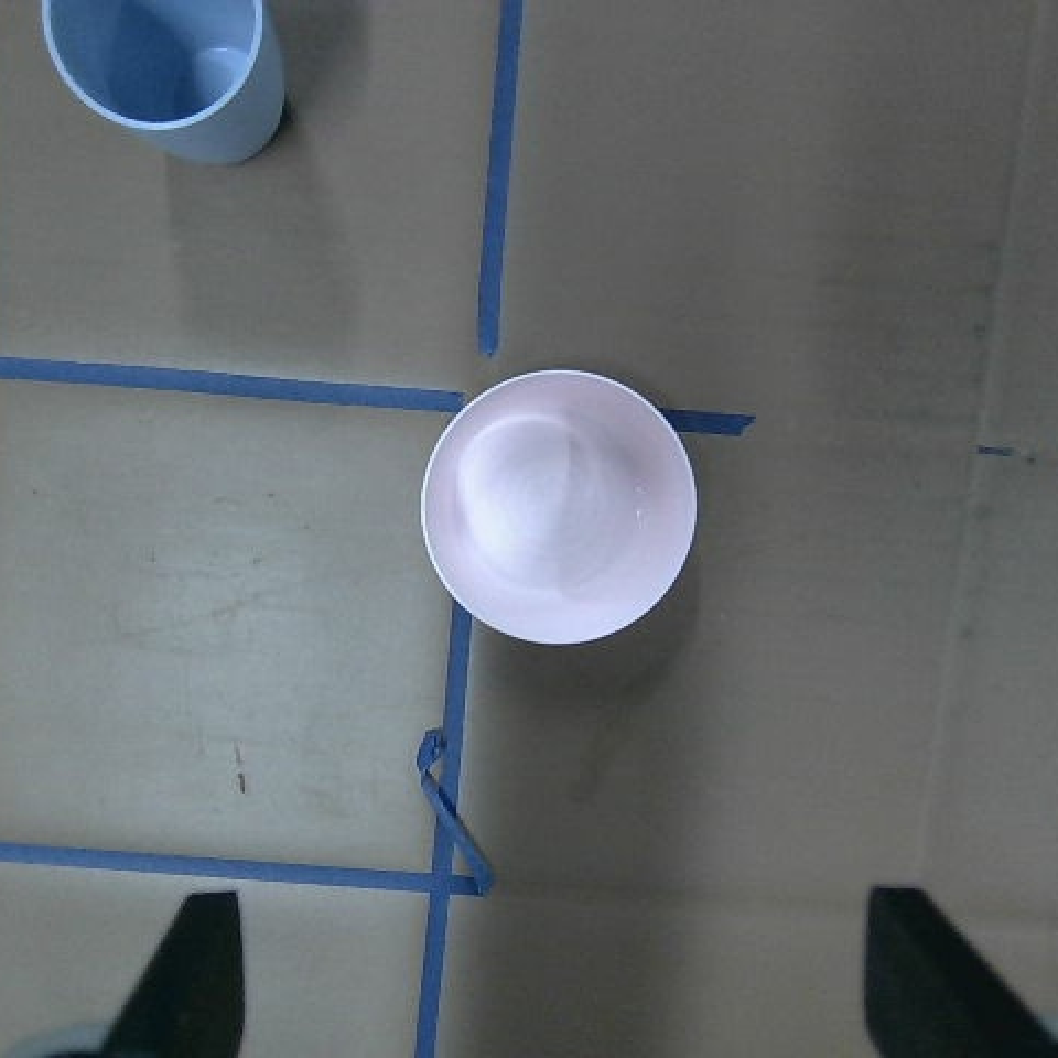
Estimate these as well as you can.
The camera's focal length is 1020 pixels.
width (the pink bowl) (centimeters) ... 12.0
depth to the pink bowl (centimeters) ... 48.4
